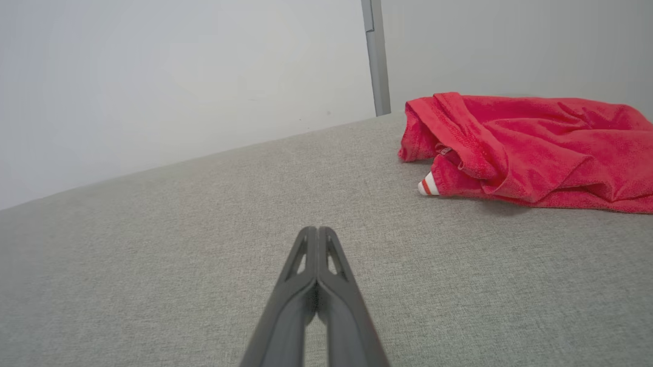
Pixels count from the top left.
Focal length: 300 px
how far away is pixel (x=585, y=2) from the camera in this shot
~55.3 cm

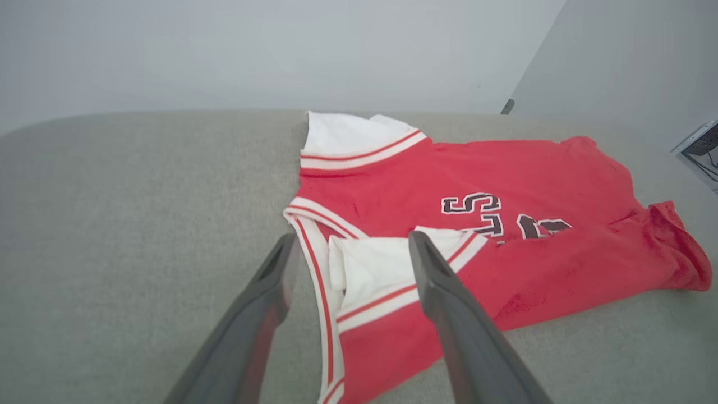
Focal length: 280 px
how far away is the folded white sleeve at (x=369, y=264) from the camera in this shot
~22.4 cm

